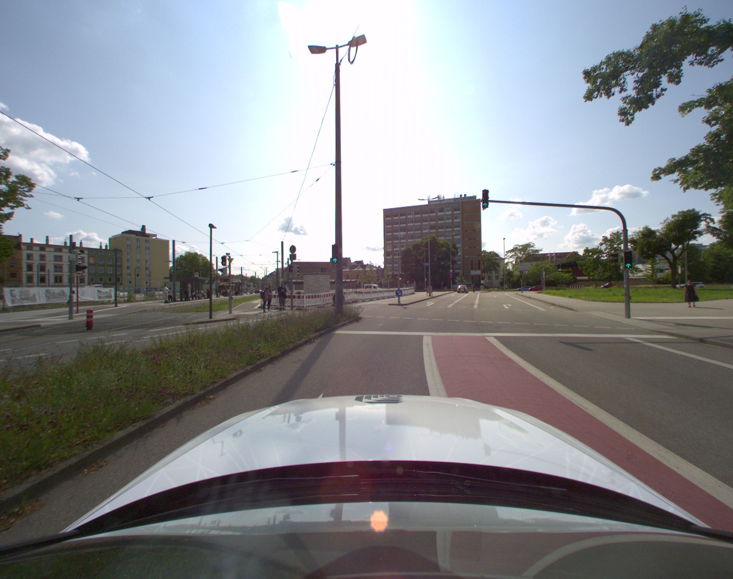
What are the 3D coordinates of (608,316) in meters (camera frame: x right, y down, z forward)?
(11.90, 1.31, 13.82)

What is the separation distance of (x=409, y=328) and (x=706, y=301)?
2495 centimetres

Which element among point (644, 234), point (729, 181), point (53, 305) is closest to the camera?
point (729, 181)

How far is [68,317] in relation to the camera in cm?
1742

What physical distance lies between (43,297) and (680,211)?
7461 centimetres

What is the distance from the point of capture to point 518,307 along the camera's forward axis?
780 inches

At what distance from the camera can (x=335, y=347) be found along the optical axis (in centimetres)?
721

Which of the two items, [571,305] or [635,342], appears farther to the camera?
[571,305]

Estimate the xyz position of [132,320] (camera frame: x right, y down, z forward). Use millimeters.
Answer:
(-12488, 1608, 15811)

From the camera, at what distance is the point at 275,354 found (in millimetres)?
5974

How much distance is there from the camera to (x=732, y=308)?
1486 centimetres

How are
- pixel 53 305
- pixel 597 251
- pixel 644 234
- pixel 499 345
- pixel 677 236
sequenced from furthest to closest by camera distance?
pixel 597 251, pixel 644 234, pixel 677 236, pixel 53 305, pixel 499 345

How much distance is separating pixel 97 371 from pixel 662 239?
187 ft

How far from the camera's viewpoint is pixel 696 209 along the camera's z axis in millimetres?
36982

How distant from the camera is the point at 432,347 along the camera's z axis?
708 cm

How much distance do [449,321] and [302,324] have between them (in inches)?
258

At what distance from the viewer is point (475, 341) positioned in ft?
25.5

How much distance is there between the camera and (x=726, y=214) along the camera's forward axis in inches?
425

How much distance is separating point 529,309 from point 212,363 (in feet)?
61.2

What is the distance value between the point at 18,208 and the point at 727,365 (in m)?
65.2

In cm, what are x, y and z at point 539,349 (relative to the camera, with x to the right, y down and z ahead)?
(415, 142, 682)

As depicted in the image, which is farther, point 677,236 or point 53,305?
point 677,236

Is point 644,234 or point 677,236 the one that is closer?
point 677,236
